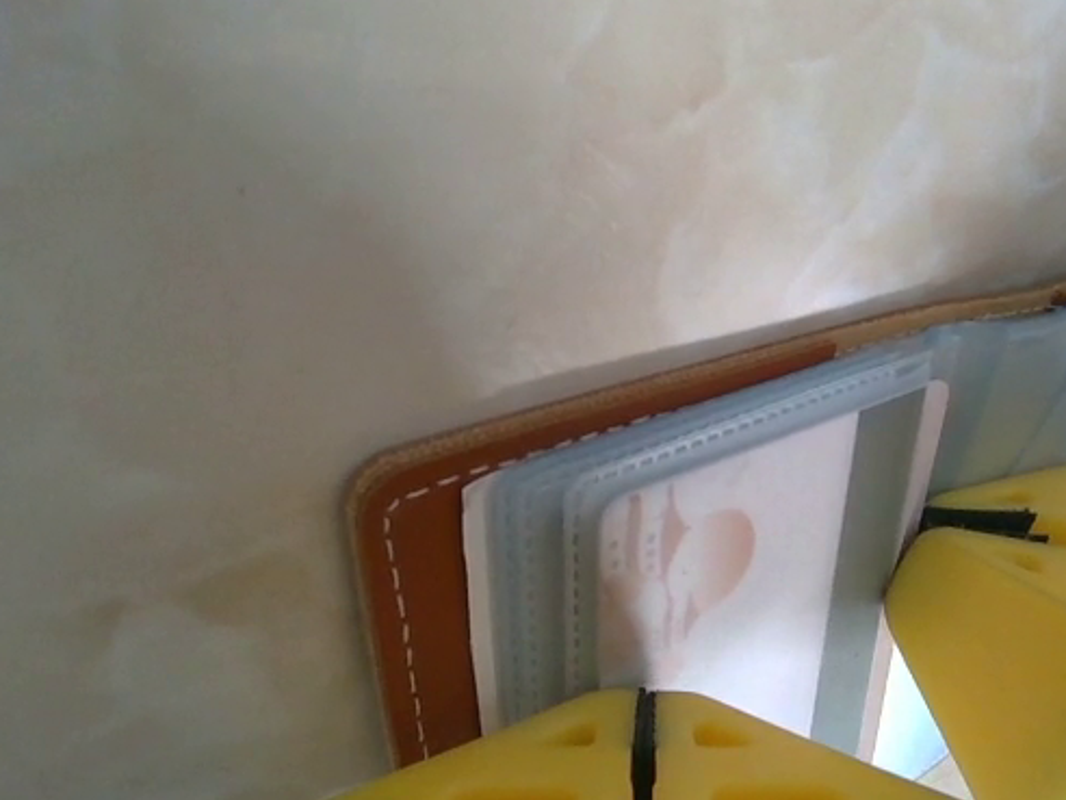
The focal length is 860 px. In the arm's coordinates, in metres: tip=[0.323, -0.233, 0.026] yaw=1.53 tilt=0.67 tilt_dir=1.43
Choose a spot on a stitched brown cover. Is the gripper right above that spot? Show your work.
Stitched brown cover: pixel (404, 588)
Spot straight below the gripper: (617, 704)
Offset right in the picture ≈ -0.021 m
Offset up in the picture ≈ 0.025 m
Picture right, in the arm's axes = (cos(yaw), sin(yaw)) = (cos(1.53), sin(1.53)) = (0.041, 0.999)
Picture up, in the arm's axes = (-sin(yaw), cos(yaw)) = (-0.999, 0.041)
Move = offset right * picture right + offset up * picture up = -0.021 * (0.041, 0.999) + 0.025 * (-0.999, 0.041) = (-0.026, -0.020) m
New position = tip + move = (0.323, -0.233) + (-0.026, -0.020) = (0.297, -0.253) m
Distance to move = sqrt((-0.026)^2 + (-0.020)^2) = 0.033 m
Lined up (within 0.02 m)? 0.033 >= 0.02, so no
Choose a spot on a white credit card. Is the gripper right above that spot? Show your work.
White credit card: pixel (759, 566)
Spot straight below the gripper: (617, 704)
Offset right in the picture ≈ 0.022 m
Offset up in the picture ≈ 0.010 m
Picture right, in the arm's axes = (cos(yaw), sin(yaw)) = (cos(1.53), sin(1.53)) = (0.041, 0.999)
Picture up, in the arm's axes = (-sin(yaw), cos(yaw)) = (-0.999, 0.041)
Move = offset right * picture right + offset up * picture up = 0.022 * (0.041, 0.999) + 0.010 * (-0.999, 0.041) = (-0.009, 0.022) m
New position = tip + move = (0.323, -0.233) + (-0.009, 0.022) = (0.314, -0.211) m
Distance to move = sqrt((-0.009)^2 + 0.022^2) = 0.024 m
Lined up (within 0.02 m)? 0.024 >= 0.02, so no
